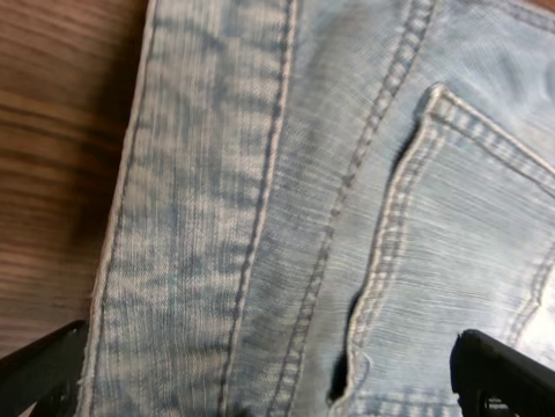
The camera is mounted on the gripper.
<question>Not the pixel distance, the real one: how far is point 98,55 from point 59,52?</question>
<answer>13 mm</answer>
<question>Find the depth of point 130,114.</question>
<answer>141 mm</answer>
<question>Along the viewing direction, how far away is point 59,52?</question>
<answer>130 mm</answer>
<question>What's the depth of point 74,27 in this frame?</question>
<answer>131 mm</answer>
<question>How far does point 98,55 lie from the point of view of this shot?</question>
<answer>135 mm</answer>
<question>Could you work out the distance between point 38,196 and point 117,61?</question>
<answer>56 mm</answer>
